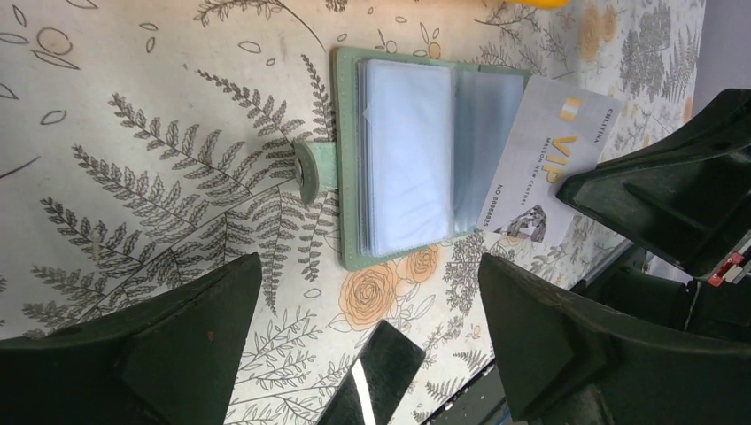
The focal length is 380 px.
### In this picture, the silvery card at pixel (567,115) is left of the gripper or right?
right

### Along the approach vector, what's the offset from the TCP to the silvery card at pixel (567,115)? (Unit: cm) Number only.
8.5

